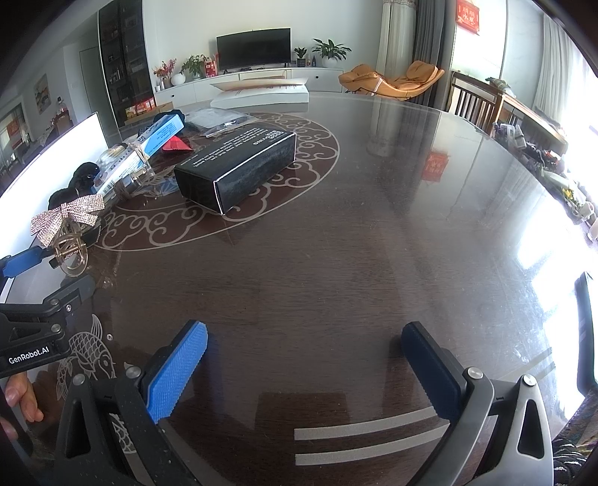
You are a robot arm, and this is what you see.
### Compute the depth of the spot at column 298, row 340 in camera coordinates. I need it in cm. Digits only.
10.2

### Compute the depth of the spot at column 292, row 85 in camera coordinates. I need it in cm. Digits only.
41.1

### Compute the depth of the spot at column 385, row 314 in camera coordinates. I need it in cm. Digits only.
10.9

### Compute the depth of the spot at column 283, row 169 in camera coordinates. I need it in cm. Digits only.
19.8

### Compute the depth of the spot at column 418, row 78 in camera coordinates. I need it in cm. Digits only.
134.8

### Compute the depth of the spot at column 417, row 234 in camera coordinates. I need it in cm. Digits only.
14.5

